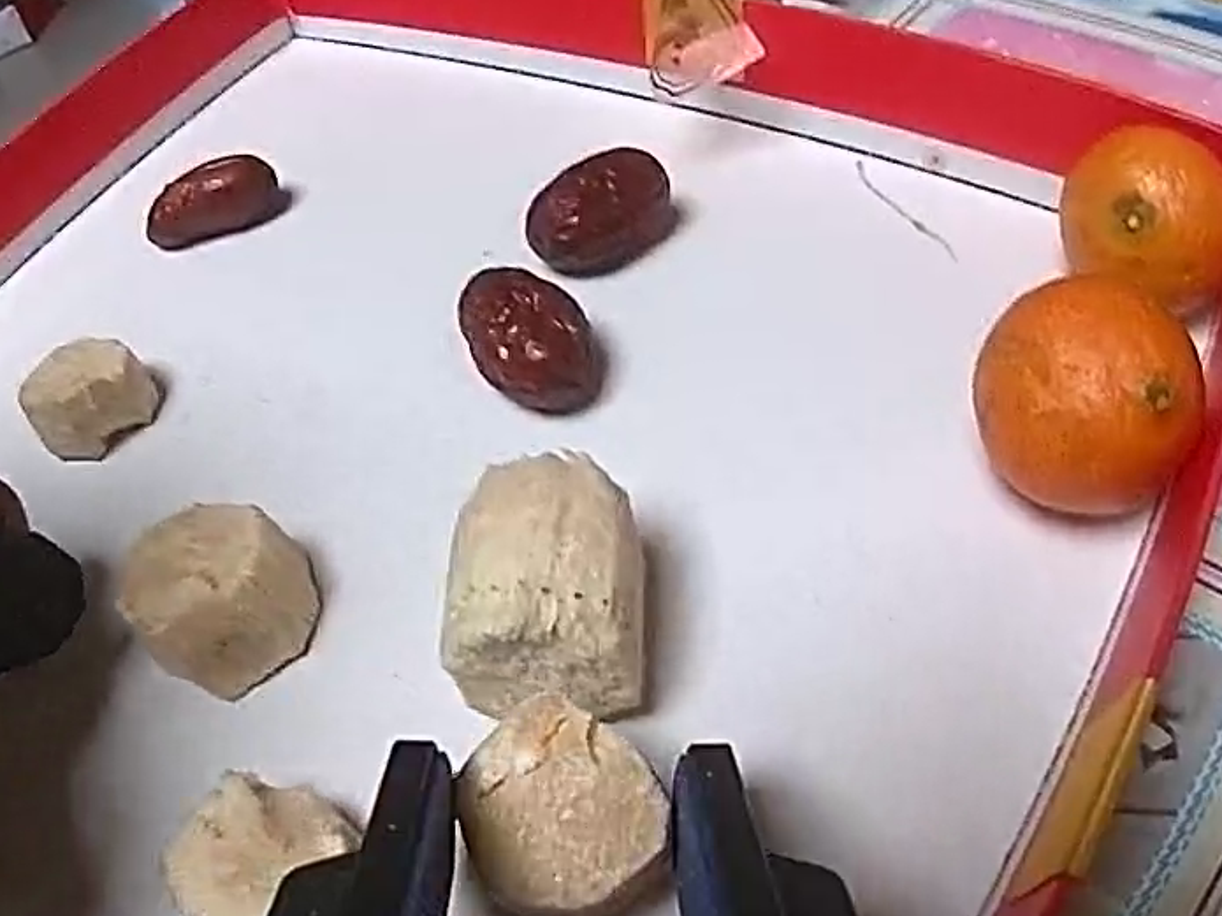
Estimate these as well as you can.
Operator: How broad is the pale beige chunk?
Robot: Roughly 1.0 inches
